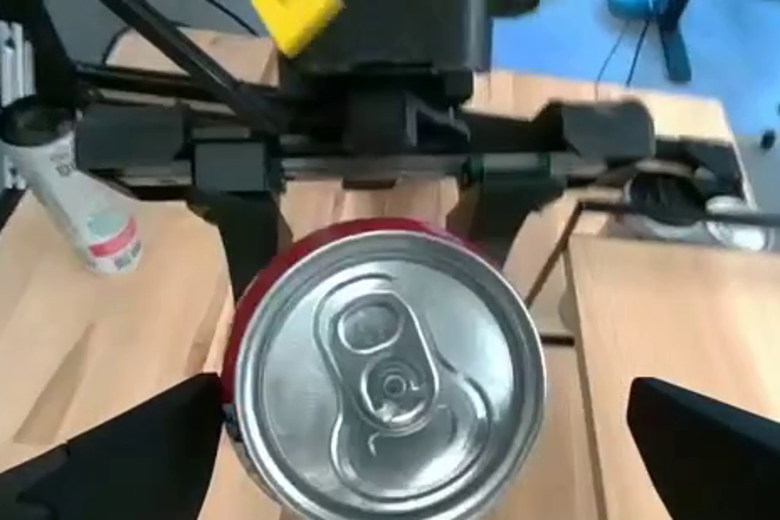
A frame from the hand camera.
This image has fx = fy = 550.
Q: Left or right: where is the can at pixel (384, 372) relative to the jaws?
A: Left
